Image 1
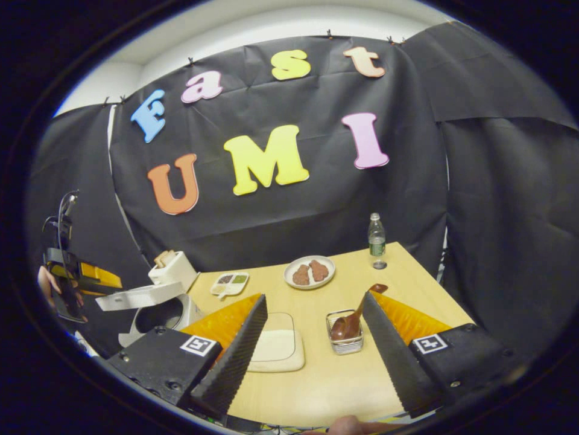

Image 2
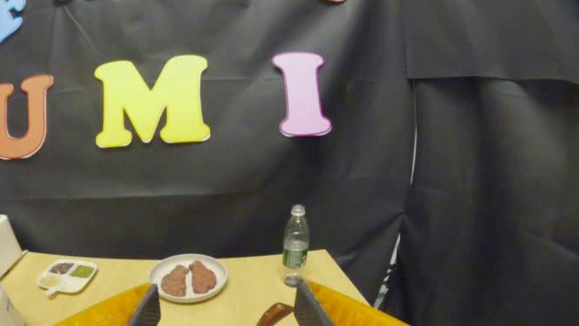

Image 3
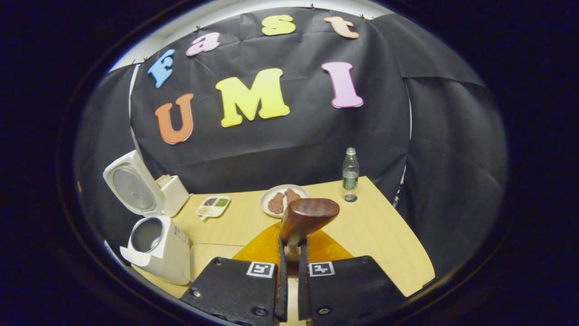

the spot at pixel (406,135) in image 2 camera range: 40 inches
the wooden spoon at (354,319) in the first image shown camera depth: 14 inches
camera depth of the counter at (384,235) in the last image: 13 inches
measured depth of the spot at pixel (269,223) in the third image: 19 inches
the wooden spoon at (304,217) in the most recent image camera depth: 3 inches
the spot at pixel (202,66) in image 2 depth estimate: 31 inches
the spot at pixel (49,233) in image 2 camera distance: 25 inches
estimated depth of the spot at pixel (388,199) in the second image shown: 40 inches
